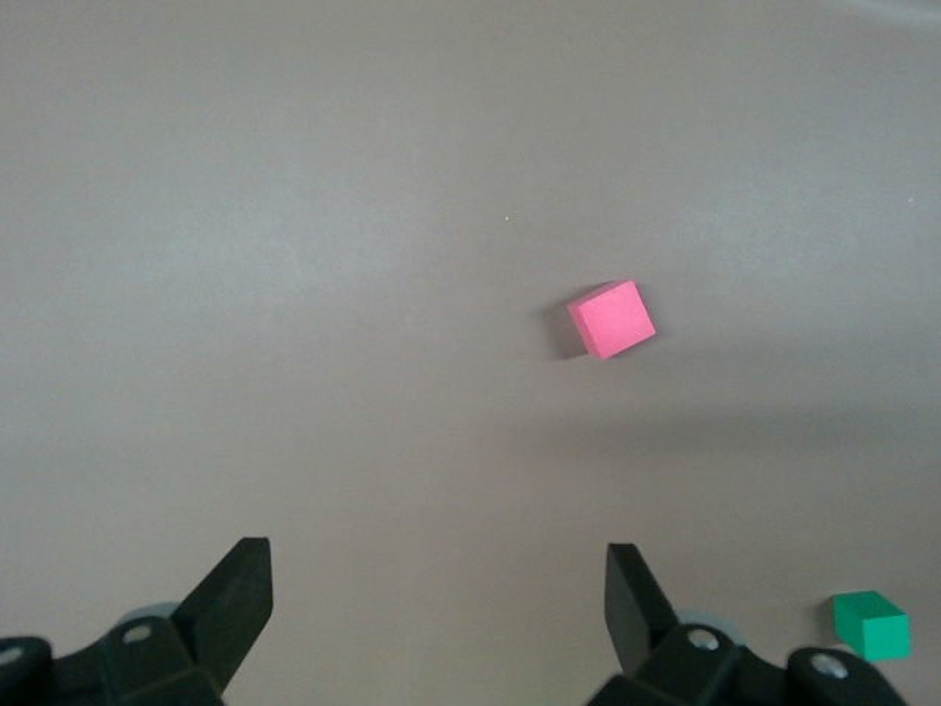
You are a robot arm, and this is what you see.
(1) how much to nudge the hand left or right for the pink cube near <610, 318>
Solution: right 14.2 cm
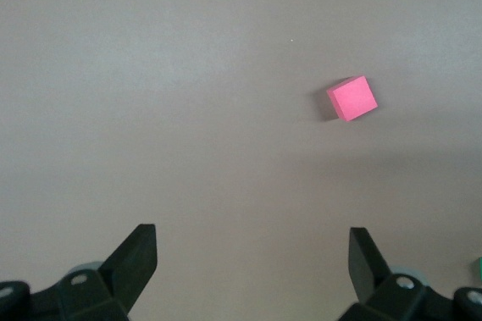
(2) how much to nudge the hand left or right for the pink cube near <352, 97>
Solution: right 14.4 cm
